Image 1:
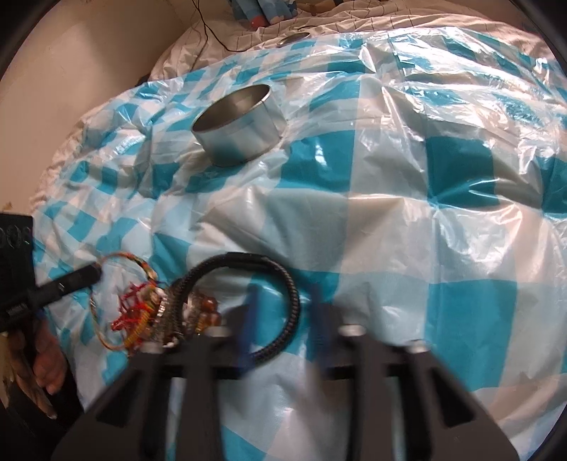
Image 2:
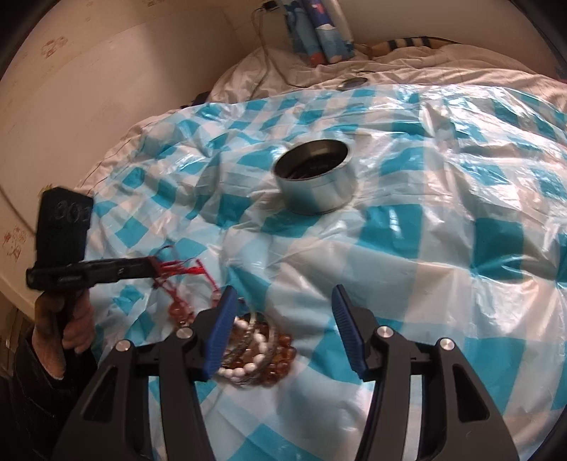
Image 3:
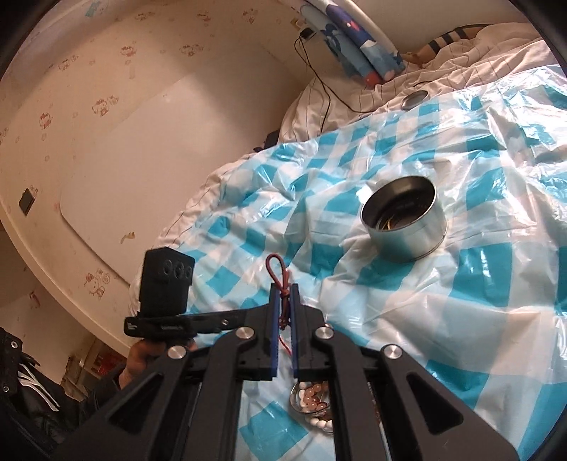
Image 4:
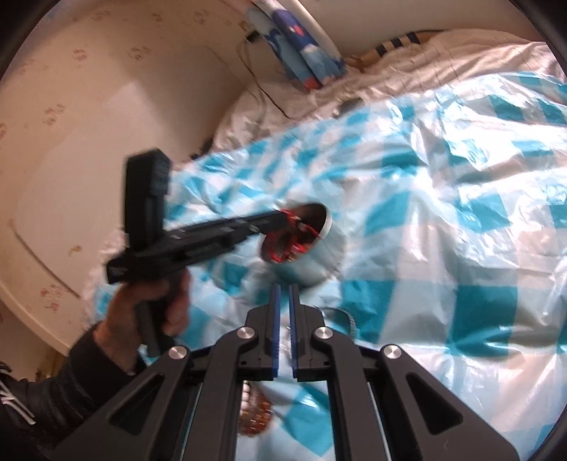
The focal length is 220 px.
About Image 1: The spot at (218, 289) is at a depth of 14 centimetres.
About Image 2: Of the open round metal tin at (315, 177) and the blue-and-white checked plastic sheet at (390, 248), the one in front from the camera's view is the blue-and-white checked plastic sheet.
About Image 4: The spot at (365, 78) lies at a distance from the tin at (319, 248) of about 65 centimetres.
